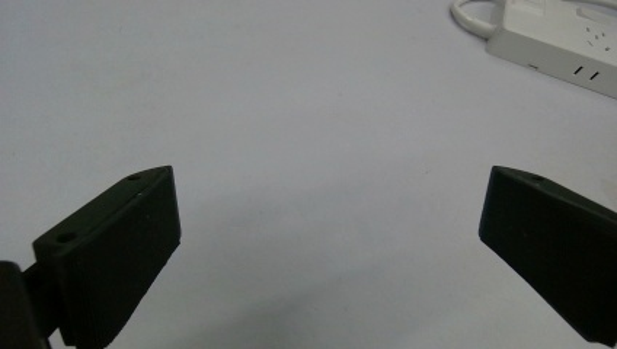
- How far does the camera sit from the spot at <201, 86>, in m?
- I'd say 0.207 m.
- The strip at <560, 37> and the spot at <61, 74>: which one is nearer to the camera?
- The spot at <61, 74>.
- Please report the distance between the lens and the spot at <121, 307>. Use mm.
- Looks like 67 mm.
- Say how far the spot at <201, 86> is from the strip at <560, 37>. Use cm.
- About 28.6 cm apart.
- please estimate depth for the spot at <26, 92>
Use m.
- Estimated at 0.186 m.
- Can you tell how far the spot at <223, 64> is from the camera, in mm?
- I'd estimate 220 mm.
